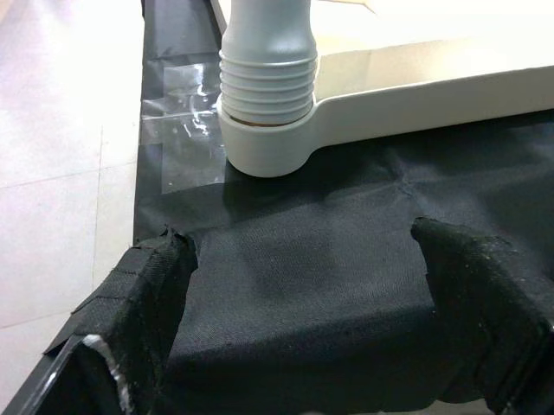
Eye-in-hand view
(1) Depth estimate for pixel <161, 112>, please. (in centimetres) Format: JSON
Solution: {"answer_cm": 25.1}
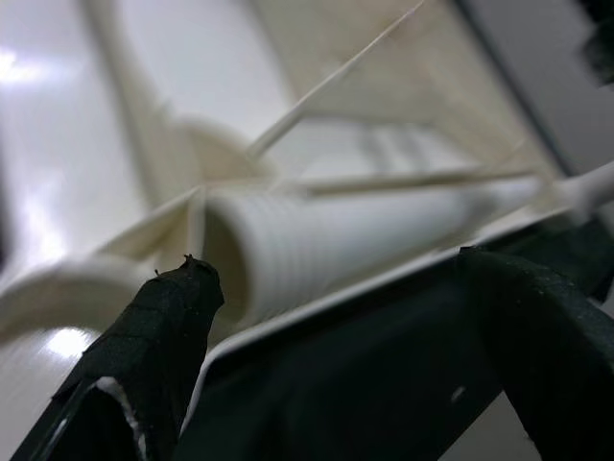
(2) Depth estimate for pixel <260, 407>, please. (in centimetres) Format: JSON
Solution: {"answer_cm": 16.5}
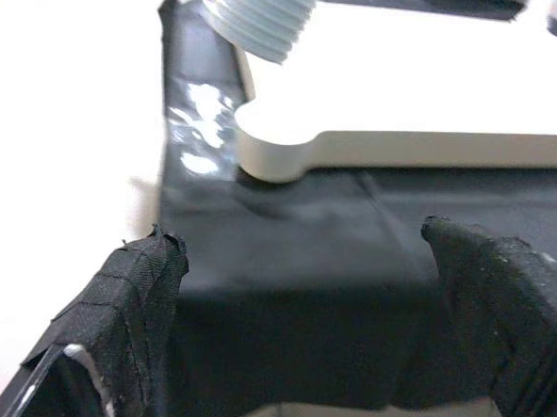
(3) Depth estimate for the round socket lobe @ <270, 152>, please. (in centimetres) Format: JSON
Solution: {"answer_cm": 25.6}
